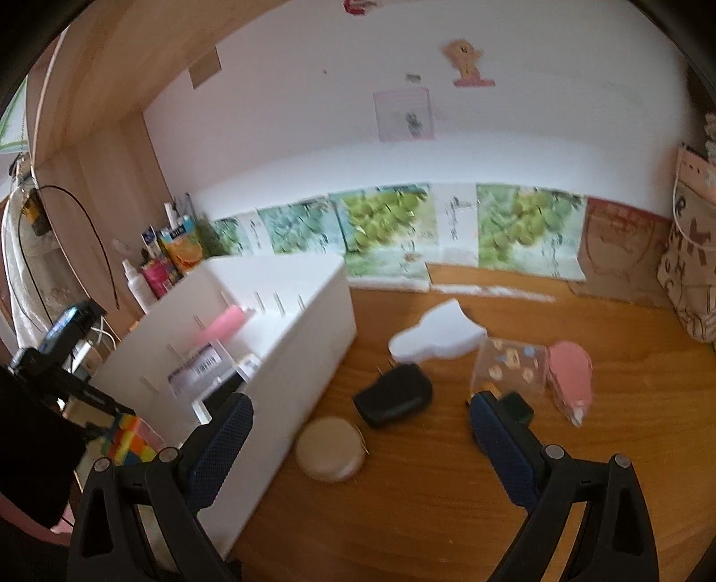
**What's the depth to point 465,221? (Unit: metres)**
0.345 metres

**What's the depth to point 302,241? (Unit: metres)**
0.465 metres

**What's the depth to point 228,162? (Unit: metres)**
0.399 metres

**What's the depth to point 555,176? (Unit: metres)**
0.249 metres

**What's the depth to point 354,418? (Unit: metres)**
0.218 metres

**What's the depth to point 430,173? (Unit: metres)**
0.318 metres

